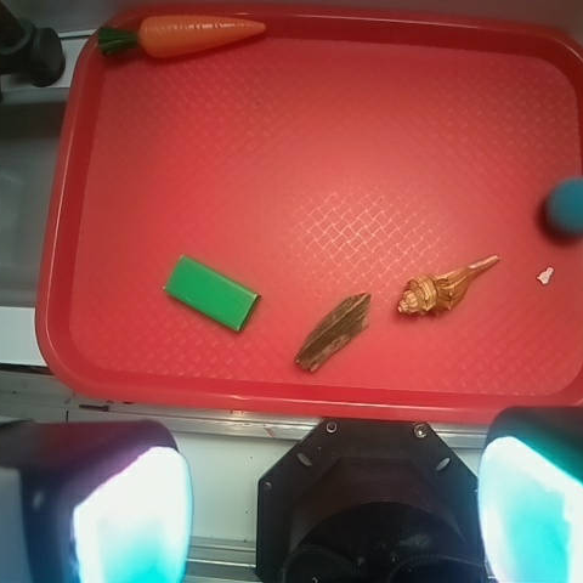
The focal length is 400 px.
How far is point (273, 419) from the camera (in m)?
0.28
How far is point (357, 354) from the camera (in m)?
0.28
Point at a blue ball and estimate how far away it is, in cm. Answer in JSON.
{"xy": [575, 204], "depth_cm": 26.3}
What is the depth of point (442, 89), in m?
0.29
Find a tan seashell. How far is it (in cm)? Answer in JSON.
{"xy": [441, 289], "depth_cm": 26.7}
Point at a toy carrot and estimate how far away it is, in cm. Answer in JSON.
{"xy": [182, 33], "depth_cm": 28.3}
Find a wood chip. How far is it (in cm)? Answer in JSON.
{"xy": [333, 330], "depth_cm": 26.5}
